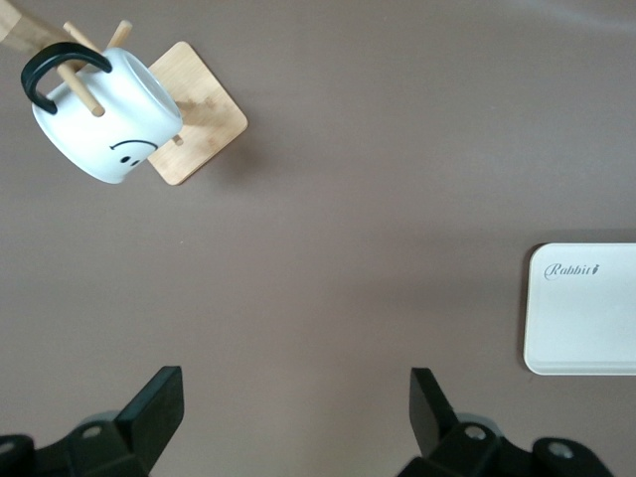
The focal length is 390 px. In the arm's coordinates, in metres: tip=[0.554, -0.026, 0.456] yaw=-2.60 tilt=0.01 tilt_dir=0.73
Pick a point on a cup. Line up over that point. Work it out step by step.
Cup: pixel (106, 144)
Where the gripper would land: (319, 255)
Gap right in the picture ~ -0.169 m
Gap up in the picture ~ 0.133 m
Picture right, in the arm's axes = (cos(yaw), sin(yaw)) = (cos(-2.60), sin(-2.60)) = (-0.857, -0.516)
Picture up, in the arm's axes = (-sin(yaw), cos(yaw)) = (0.516, -0.857)
Move = gap right * picture right + gap up * picture up = -0.169 * (-0.857, -0.516) + 0.133 * (0.516, -0.857) = (0.213, -0.027) m
Target = tip + move = (0.554, -0.026) + (0.213, -0.027) = (0.767, -0.053) m
Length of the move = sqrt(0.213**2 + (-0.027)**2) = 0.215 m
Lined up before moving (within 0.02 m)? 0.215 >= 0.02, so no
